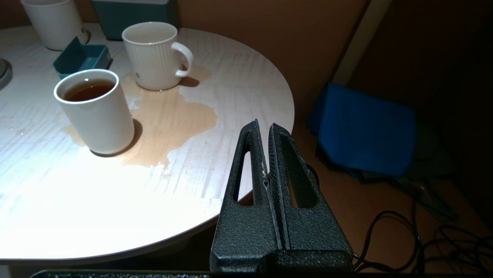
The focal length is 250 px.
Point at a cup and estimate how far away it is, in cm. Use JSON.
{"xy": [154, 54], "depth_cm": 41.4}
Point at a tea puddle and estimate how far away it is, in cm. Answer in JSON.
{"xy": [173, 115], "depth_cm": 42.2}
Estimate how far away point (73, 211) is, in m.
0.295
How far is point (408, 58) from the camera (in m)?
0.658
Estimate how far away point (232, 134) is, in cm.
38.9
